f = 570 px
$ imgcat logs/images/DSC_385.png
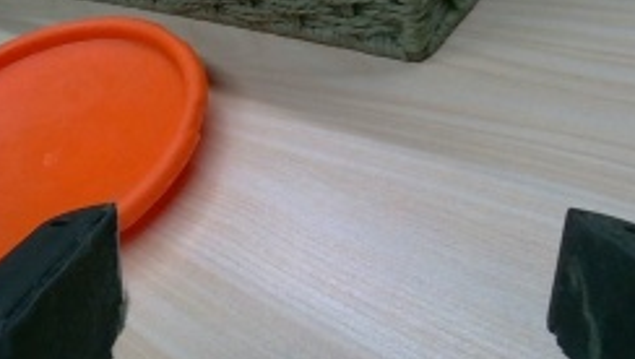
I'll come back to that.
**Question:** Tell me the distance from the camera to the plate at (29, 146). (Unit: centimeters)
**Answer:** About 24.0 cm.

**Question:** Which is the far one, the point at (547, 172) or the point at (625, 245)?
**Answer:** The point at (547, 172).

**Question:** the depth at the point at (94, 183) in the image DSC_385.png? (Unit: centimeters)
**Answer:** About 21.7 cm.

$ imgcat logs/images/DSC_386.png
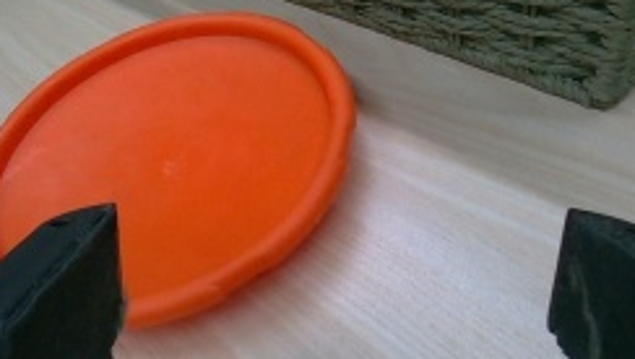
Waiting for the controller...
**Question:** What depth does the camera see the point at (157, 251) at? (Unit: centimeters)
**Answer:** About 19.6 cm.

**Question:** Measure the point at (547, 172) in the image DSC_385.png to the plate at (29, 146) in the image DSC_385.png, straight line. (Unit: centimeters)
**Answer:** About 20.6 cm.

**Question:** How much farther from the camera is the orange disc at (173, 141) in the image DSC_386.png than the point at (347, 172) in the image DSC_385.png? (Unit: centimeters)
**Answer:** 3.7 cm.

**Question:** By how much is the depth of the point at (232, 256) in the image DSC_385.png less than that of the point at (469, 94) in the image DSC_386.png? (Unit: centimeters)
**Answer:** 3.9 cm.

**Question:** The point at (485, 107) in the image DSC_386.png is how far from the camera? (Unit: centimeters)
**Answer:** About 21.1 cm.

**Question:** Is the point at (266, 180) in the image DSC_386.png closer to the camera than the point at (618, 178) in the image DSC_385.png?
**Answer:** No.

